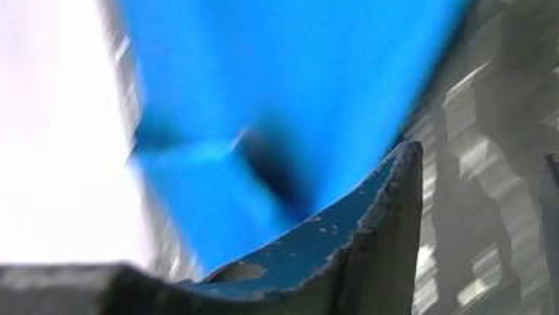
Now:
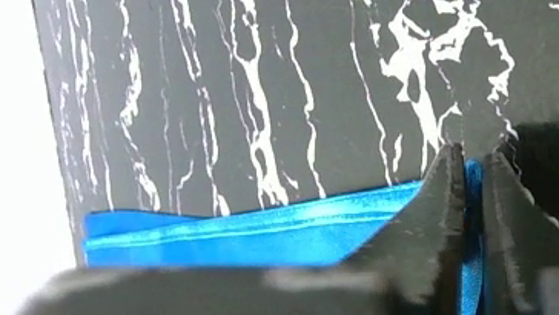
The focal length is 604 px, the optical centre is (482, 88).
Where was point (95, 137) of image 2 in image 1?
out of view
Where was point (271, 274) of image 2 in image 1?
on the gripper
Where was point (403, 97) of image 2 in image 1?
out of view
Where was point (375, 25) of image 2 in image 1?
out of view
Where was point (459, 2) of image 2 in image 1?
out of view
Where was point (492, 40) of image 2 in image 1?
out of view
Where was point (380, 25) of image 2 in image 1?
out of view
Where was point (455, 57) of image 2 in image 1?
out of view
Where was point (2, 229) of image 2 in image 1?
out of view
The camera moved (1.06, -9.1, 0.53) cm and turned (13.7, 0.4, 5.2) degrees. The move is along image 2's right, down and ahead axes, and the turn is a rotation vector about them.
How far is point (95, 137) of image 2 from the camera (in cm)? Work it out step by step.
In image 1: out of view, so can't triangulate
Estimated depth ≈ 42.2 cm
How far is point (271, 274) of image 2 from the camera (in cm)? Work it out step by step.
In image 1: it moves with the camera, so can't triangulate
Estimated depth ≈ 3.4 cm
